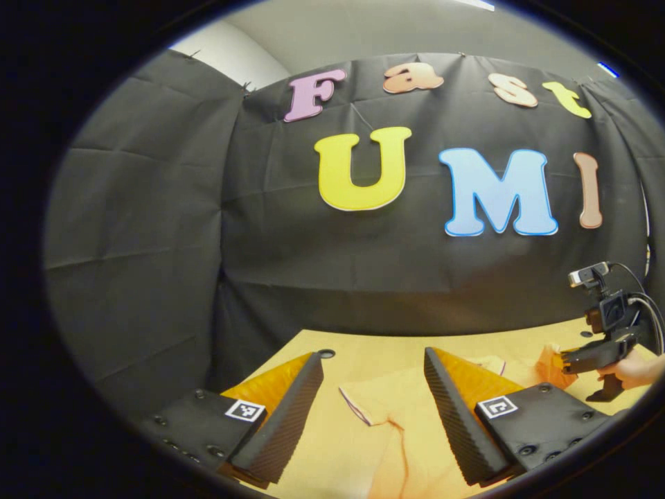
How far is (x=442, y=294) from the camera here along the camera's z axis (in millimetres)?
619

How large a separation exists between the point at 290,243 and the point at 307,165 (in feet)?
1.120

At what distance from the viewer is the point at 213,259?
36.65 inches

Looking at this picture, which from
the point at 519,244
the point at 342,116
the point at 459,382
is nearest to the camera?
the point at 459,382

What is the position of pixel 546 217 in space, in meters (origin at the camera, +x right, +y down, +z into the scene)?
(0.685, -0.131, 0.461)

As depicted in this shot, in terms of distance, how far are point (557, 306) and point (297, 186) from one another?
3.669ft

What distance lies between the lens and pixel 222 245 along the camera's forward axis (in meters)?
0.950

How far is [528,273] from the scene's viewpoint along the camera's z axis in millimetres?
504

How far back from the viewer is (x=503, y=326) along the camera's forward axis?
545 mm

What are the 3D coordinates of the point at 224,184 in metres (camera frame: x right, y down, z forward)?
(-0.547, -0.362, 0.962)

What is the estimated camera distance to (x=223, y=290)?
949mm

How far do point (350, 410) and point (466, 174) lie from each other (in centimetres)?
78.7

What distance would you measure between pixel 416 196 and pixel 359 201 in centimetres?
18.8

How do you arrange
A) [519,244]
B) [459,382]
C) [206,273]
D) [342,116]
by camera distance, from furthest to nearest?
[206,273] → [342,116] → [519,244] → [459,382]

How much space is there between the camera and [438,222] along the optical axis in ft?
2.040

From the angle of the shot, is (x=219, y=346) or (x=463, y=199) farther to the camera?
(x=219, y=346)

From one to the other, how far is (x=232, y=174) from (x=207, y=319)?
760 mm

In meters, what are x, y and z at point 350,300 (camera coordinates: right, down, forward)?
(0.059, 0.195, 0.730)

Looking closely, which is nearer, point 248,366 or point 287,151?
point 287,151

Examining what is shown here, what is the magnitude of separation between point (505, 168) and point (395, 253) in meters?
0.505

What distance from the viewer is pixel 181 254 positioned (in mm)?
795

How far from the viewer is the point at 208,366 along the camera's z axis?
2.617ft

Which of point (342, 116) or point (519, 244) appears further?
point (342, 116)
